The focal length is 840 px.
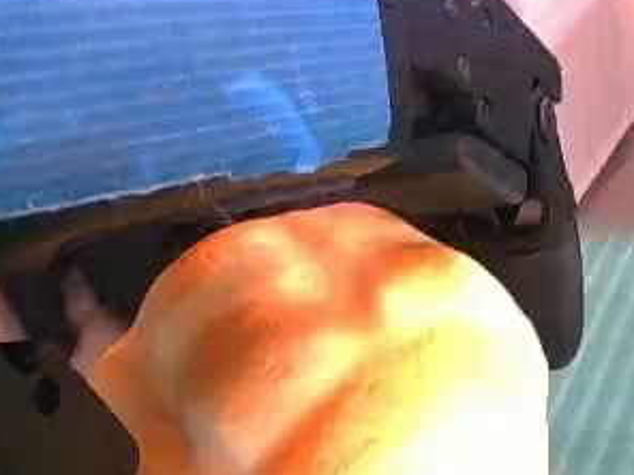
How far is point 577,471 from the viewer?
0.254m

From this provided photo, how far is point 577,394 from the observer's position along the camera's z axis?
0.287 m

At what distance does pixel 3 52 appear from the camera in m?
0.059

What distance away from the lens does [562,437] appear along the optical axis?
26.9 centimetres

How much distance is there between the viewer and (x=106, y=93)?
2.51 inches

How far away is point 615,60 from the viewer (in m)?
1.929

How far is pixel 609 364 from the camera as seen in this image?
0.974ft

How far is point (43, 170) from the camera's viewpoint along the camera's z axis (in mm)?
61

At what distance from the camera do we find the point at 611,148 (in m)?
2.003
